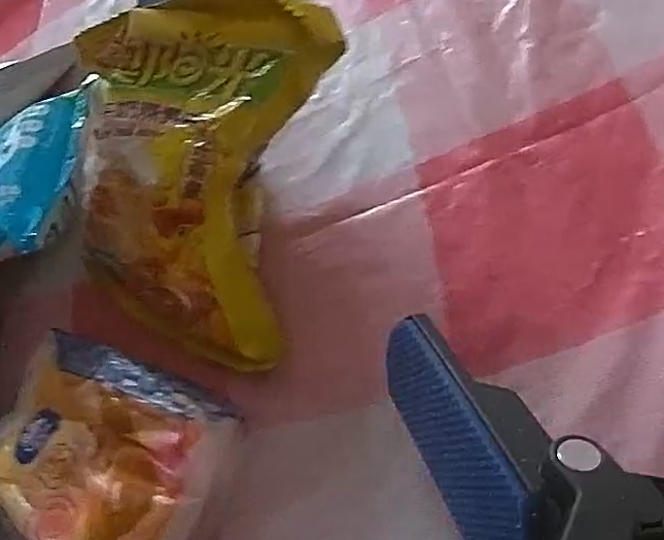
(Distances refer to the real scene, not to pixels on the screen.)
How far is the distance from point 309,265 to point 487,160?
0.049 metres

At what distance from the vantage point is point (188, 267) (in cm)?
14.7

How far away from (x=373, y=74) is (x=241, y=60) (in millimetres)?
42

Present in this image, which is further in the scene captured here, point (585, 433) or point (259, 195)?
point (259, 195)

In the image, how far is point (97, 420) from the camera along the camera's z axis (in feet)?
0.479

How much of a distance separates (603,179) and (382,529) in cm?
8.3

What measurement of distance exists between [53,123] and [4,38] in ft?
0.549

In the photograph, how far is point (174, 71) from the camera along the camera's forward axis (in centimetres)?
14.5

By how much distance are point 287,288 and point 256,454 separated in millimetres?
41

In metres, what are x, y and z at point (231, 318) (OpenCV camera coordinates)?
(-0.023, 0.012, 0.148)

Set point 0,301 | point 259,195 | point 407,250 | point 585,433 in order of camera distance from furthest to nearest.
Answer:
1. point 0,301
2. point 259,195
3. point 407,250
4. point 585,433

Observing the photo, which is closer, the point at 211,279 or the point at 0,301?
the point at 211,279

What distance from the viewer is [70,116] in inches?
7.12

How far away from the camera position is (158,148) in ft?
0.462

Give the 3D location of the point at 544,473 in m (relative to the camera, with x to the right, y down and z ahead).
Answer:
(0.031, 0.029, 0.083)

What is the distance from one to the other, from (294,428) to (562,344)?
5.9cm

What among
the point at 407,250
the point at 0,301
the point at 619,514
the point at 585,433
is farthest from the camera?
the point at 0,301

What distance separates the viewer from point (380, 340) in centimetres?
13.9

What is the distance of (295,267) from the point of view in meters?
0.156

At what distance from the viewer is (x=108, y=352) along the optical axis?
158mm

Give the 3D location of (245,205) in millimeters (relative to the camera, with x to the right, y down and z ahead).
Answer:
(-23, -17, 167)

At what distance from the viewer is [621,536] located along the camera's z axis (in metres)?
0.069
